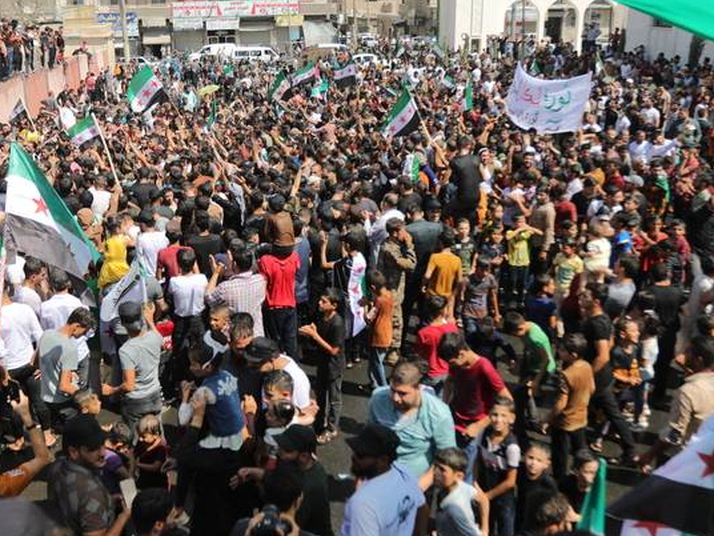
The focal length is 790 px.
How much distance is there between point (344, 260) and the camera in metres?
7.94

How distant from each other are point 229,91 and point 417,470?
32000 millimetres

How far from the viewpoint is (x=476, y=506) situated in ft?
14.6

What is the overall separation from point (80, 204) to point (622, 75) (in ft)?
80.0

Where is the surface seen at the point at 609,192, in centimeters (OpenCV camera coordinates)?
(339, -101, 1084)

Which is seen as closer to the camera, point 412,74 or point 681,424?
point 681,424

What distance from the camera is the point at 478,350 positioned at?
749 cm

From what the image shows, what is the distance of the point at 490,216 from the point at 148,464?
7294mm

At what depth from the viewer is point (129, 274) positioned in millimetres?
6996

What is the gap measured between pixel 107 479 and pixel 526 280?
6149 mm

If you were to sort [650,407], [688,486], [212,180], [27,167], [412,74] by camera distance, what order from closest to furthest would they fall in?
1. [688,486]
2. [27,167]
3. [650,407]
4. [212,180]
5. [412,74]

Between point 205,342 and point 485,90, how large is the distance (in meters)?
22.4

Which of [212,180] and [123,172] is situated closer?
[212,180]

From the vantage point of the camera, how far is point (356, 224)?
28.3 feet

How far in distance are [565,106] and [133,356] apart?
930 centimetres

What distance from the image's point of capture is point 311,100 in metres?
26.1

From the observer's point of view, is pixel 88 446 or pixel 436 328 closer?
pixel 88 446

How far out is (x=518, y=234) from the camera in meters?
9.15

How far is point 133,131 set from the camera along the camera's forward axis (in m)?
20.0

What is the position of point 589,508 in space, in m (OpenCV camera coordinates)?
(1.18, 1.23, 4.06)

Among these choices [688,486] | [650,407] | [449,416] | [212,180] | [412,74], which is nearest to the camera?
[688,486]

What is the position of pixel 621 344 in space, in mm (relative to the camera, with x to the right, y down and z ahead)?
(2038, 596, 6208)

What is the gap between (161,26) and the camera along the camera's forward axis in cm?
7551
